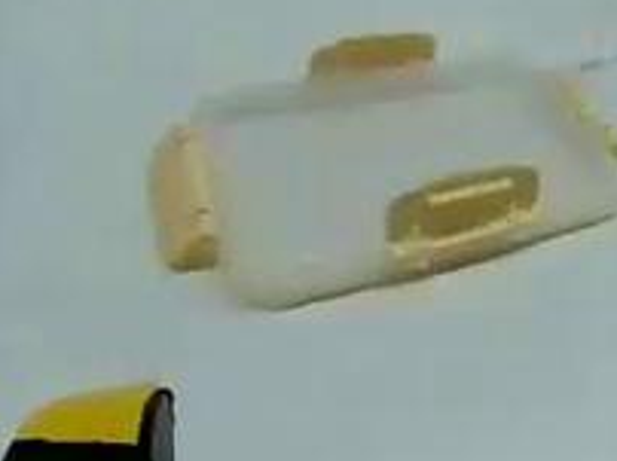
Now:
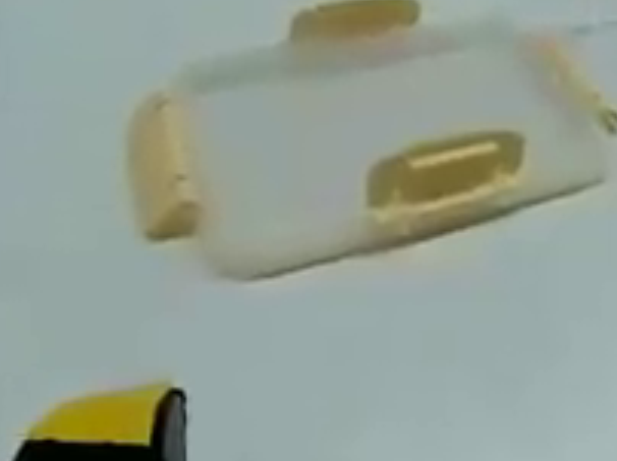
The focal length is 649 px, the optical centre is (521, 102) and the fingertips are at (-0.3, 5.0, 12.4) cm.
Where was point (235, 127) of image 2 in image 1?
[255, 161]
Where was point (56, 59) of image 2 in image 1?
[76, 90]
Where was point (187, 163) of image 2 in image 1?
[209, 197]
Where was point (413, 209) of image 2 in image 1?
[431, 243]
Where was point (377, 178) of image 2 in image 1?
[395, 213]
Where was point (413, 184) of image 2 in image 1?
[431, 219]
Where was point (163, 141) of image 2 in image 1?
[184, 176]
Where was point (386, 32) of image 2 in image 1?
[402, 66]
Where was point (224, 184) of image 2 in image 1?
[245, 217]
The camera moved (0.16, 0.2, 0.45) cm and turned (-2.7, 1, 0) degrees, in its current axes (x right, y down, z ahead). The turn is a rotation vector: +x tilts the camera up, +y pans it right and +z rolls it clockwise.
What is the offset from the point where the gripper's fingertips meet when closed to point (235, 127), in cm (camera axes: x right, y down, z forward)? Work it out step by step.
Same point in image 1: (255, 161)
Lens distortion: too large to triangulate
Estimated depth ≈ 24.5 cm
Right of the camera ≈ -11.6 cm
Down from the camera ≈ 1.0 cm
From the fingertips = (right, down, depth) - fingertips = (-11.6, 1.0, 24.5) - (-0.3, 5.0, 12.4) = (-11.3, -4.0, 12.1) cm
Is that point where the fingertips would close? no
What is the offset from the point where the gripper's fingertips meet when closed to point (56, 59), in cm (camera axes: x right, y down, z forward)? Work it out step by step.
Same point in image 1: (76, 90)
Lens distortion: too large to triangulate
Estimated depth ≈ 24.8 cm
Right of the camera ≈ -21.9 cm
Down from the camera ≈ -2.0 cm
From the fingertips = (right, down, depth) - fingertips = (-21.9, -2.0, 24.8) - (-0.3, 5.0, 12.4) = (-21.6, -7.0, 12.4) cm
Is that point where the fingertips would close? no
